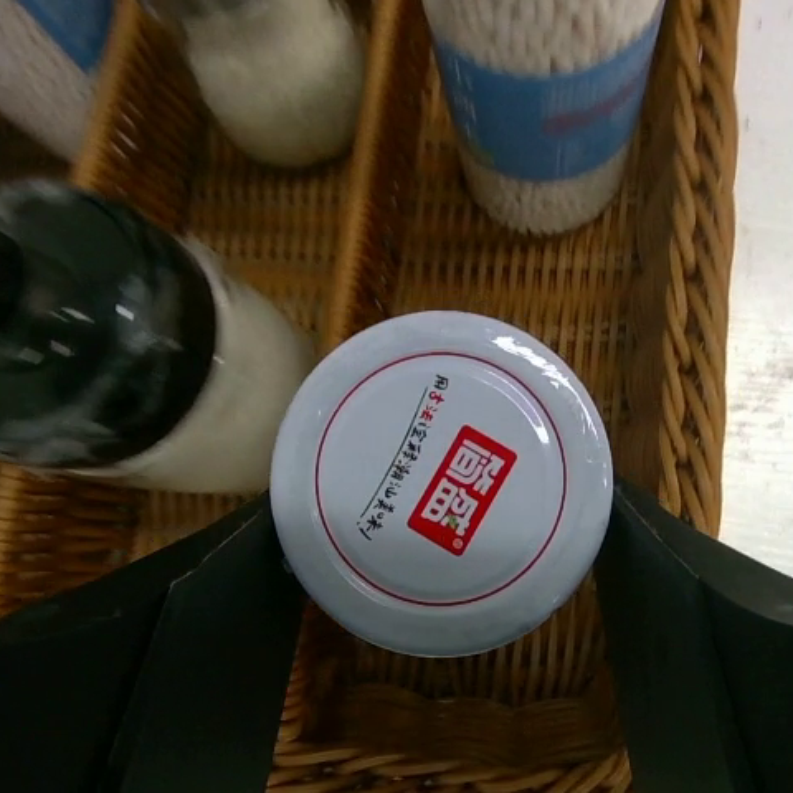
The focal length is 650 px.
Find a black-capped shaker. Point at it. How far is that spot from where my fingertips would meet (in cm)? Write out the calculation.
Where the fingertips would meet: pixel (451, 486), depth ≈ 14.9 cm
Black-capped shaker: pixel (60, 331), depth ≈ 11.2 cm
Forward = object depth - fingertip depth = 11.2 - 14.9 = -3.7 cm
Right of the fingertips ≈ -6.7 cm
Down from the fingertips ≈ -3.2 cm
Total distance = √(forward² + right² + down²) = √((-3.7)² + (-6.7)² + (-3.2)²) = 8.3 cm
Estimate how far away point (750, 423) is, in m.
0.228
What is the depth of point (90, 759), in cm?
6.4
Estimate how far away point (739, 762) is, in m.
0.068
